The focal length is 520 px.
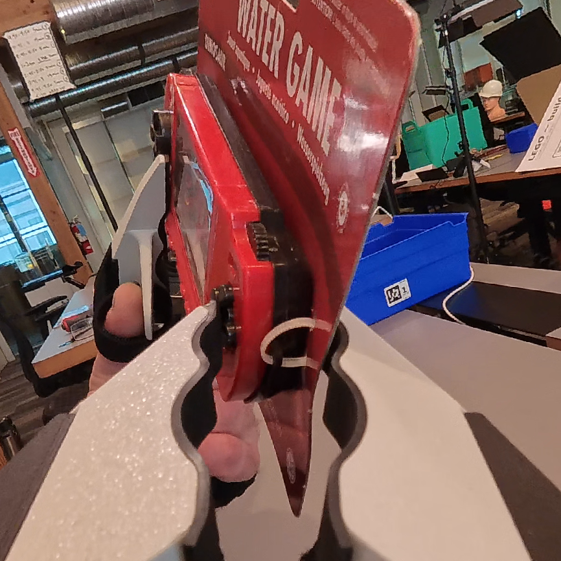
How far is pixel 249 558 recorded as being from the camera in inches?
14.81

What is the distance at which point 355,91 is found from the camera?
0.108m

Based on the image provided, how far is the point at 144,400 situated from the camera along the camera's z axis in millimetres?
92

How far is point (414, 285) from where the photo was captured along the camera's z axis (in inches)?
31.36

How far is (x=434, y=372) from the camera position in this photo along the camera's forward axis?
568 millimetres

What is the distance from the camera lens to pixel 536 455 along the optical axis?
0.384 m

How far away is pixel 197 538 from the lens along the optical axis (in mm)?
66

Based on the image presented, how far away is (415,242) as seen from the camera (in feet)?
2.563

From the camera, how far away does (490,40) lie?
2144 millimetres
